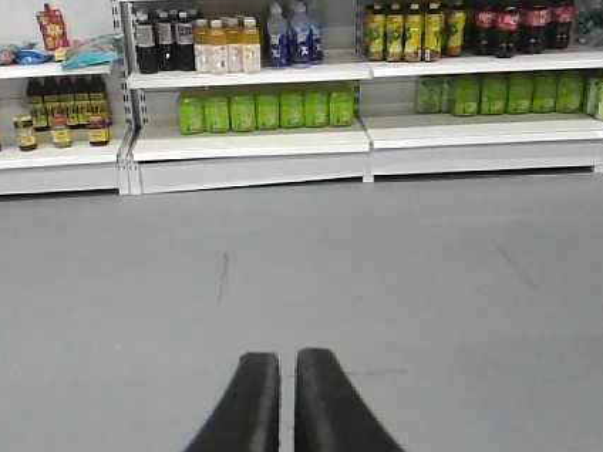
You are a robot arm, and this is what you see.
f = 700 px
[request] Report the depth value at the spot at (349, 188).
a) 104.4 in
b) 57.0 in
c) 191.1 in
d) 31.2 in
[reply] a
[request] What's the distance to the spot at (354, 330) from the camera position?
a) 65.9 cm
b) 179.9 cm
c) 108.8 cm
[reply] b
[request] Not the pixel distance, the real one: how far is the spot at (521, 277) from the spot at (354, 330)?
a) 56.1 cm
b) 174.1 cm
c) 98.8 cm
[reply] a
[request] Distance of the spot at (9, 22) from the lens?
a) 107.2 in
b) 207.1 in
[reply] a
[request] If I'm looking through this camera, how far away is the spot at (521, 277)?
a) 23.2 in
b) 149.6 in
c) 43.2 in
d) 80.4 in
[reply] d
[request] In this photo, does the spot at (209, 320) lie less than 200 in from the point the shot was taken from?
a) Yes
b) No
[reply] a
